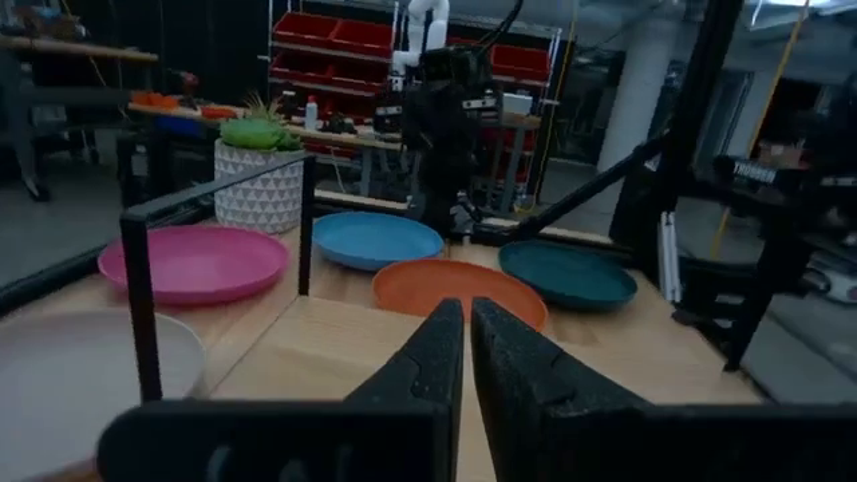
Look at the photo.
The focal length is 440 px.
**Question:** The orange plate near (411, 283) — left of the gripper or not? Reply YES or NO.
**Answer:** YES

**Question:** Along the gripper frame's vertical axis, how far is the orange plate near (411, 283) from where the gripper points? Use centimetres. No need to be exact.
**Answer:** Down 18 centimetres.

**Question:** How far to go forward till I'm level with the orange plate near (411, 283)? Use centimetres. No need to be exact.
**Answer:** About 40 centimetres.

